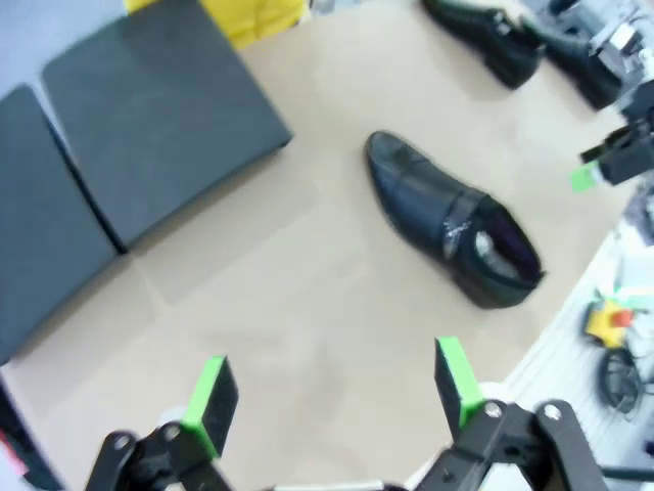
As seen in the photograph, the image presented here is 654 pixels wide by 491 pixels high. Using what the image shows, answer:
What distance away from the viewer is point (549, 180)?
0.528 meters

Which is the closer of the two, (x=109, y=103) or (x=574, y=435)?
(x=574, y=435)

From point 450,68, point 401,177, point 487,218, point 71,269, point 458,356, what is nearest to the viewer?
point 458,356

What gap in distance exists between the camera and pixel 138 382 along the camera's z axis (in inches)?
14.00

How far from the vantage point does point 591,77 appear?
1.827ft

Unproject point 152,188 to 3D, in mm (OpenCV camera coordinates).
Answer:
(-178, -63, 343)

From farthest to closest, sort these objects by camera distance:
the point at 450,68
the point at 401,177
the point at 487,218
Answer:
1. the point at 450,68
2. the point at 401,177
3. the point at 487,218

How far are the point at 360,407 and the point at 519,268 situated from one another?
24.4 centimetres

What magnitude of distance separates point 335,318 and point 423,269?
0.413 ft

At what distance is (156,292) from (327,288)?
0.638 ft

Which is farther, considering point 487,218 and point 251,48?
point 251,48

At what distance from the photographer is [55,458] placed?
1.005ft

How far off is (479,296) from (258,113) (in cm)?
32.7

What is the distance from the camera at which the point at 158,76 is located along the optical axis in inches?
13.62

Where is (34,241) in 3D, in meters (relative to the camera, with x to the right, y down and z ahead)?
(-0.303, -0.010, 0.296)

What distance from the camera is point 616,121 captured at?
24.71 inches

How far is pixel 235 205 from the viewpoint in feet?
1.396

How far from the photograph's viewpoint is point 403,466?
383 millimetres

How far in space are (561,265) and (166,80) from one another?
23.19 inches

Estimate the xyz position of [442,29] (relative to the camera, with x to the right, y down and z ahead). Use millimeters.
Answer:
(207, -406, 574)

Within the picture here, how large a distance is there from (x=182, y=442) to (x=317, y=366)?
1.039 feet

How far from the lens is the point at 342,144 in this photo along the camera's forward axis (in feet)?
1.546

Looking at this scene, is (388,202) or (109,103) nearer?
(109,103)
